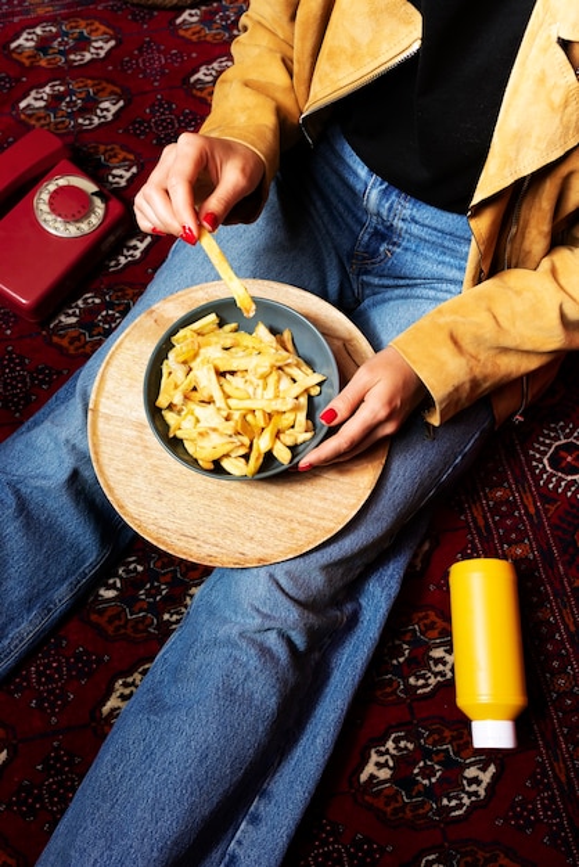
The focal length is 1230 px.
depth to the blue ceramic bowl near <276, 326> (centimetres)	120
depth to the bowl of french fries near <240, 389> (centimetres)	115
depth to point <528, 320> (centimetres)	115
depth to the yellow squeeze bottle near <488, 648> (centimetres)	132
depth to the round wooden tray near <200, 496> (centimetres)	117
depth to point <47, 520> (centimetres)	129
